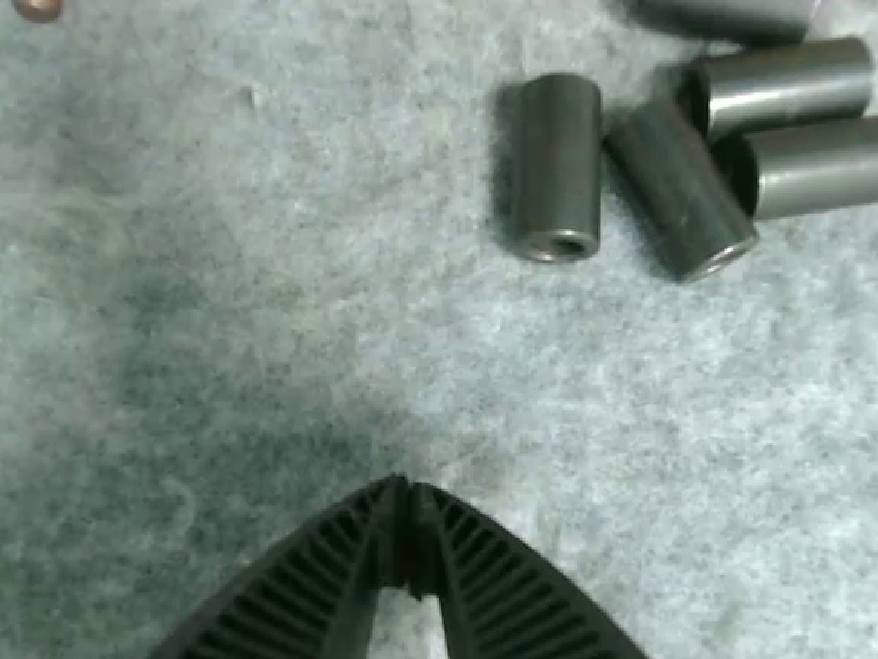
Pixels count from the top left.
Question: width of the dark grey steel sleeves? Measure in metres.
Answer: 0.018

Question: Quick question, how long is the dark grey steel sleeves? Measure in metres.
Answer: 0.036

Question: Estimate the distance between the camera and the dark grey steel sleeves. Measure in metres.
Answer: 0.133

